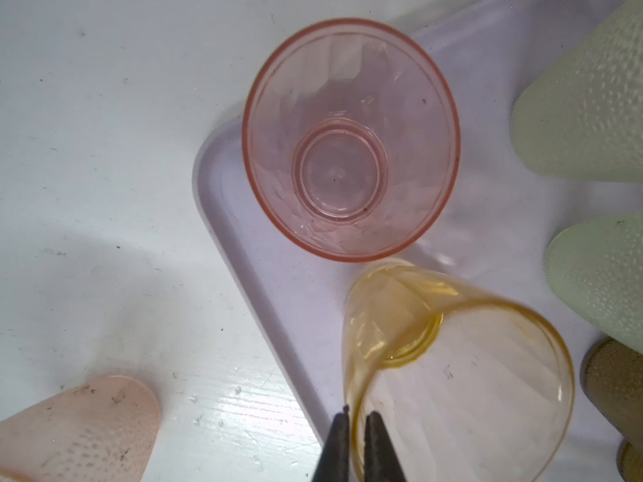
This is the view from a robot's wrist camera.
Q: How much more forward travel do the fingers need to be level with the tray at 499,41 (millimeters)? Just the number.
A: 148
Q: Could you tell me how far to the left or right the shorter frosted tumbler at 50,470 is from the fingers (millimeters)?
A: 111 left
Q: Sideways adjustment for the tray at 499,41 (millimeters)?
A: 88 right
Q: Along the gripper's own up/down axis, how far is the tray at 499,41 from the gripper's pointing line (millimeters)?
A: 116 up
